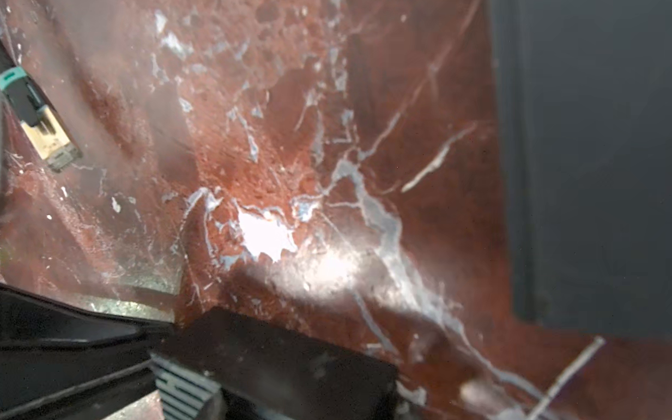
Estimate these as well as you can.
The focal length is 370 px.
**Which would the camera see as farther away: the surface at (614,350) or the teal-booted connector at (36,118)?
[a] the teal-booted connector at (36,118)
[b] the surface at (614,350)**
a

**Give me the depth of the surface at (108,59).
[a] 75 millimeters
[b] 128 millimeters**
b

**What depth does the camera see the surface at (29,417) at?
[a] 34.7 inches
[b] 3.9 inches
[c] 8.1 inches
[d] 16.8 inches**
b

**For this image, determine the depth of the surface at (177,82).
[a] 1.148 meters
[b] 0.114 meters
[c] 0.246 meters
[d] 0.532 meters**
b

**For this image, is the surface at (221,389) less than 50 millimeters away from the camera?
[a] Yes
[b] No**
b

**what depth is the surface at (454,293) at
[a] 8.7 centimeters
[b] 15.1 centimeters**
a

